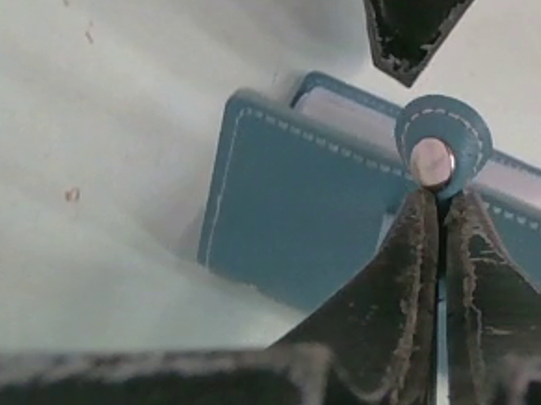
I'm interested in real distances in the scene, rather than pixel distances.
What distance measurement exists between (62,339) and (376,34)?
11.9 centimetres

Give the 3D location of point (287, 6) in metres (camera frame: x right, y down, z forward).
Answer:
(0.006, -0.071, 0.290)

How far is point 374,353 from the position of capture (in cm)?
7.8

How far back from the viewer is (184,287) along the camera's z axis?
0.25 meters

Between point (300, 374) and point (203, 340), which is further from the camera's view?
point (203, 340)

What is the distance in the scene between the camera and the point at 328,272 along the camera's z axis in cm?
21.6

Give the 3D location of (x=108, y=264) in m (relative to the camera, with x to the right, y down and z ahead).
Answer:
(-0.044, 0.017, 0.248)

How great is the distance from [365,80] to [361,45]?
0.050 ft

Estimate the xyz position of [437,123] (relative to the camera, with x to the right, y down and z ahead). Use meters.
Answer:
(0.029, -0.014, 0.137)

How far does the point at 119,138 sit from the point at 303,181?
3.73 inches

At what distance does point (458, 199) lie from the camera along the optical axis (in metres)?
0.13

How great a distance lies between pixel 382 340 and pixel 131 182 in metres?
0.18

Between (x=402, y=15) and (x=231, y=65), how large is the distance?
8.3cm

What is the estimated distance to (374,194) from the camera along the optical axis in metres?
0.18

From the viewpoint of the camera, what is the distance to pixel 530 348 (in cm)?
7.7

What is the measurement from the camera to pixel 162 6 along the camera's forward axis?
11.26 inches

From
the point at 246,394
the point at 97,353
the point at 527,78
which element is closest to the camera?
the point at 246,394

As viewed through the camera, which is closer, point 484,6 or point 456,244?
point 456,244

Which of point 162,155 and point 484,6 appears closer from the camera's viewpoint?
point 162,155

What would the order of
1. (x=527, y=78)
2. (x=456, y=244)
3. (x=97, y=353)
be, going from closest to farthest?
(x=456, y=244) < (x=97, y=353) < (x=527, y=78)

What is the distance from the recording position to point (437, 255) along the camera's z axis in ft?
0.37

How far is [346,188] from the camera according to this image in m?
0.18

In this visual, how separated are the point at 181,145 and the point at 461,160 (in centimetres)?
14.3
